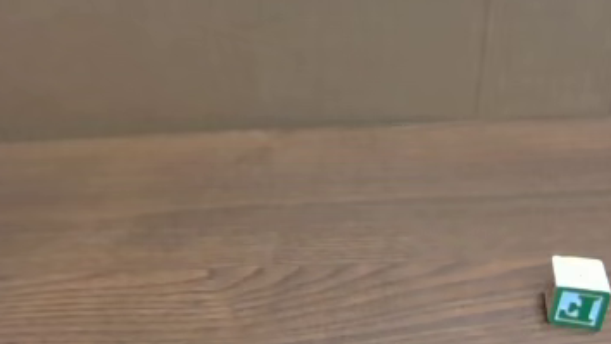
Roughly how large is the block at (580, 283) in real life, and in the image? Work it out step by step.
Actual size ≈ 4.2 cm
Edge pixels: (574, 327), (584, 257)
Size in the image = √((584 − 574)² + (327 − 257)²) = 71 px
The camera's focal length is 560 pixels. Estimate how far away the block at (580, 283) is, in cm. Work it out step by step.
Depth = focal length × actual size / size in the image = 560 × 4.2 / 71 = 33.1 cm
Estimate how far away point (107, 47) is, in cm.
60.8
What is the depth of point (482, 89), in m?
0.598
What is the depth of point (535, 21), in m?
0.562
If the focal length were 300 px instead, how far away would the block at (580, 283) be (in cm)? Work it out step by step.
Depth = focal length × actual size / size in the image = 300 × 4.2 / 71 = 17.7 cm
